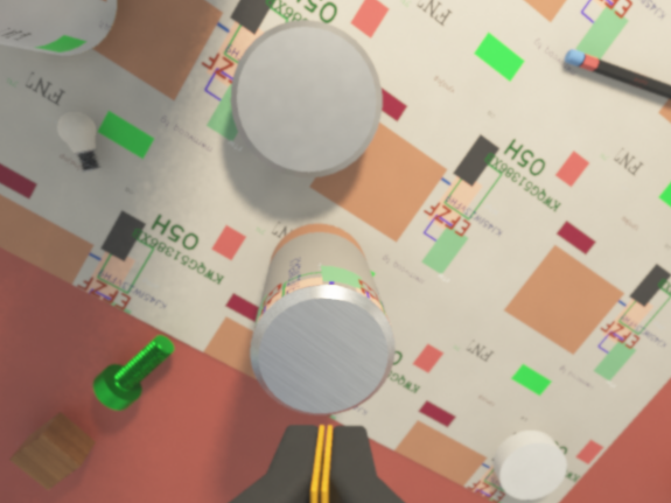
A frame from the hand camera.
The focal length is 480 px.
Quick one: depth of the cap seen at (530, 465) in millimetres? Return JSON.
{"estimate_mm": 375}

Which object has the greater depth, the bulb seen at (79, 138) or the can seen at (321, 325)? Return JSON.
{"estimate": "bulb"}

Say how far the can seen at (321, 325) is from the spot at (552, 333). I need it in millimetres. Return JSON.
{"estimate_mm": 226}

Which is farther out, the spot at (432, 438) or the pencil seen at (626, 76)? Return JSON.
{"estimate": "spot at (432, 438)"}

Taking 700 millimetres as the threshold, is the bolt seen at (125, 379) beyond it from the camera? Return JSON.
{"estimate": false}

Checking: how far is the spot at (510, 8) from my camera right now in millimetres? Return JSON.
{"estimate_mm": 291}

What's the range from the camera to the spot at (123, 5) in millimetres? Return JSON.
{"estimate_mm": 280}

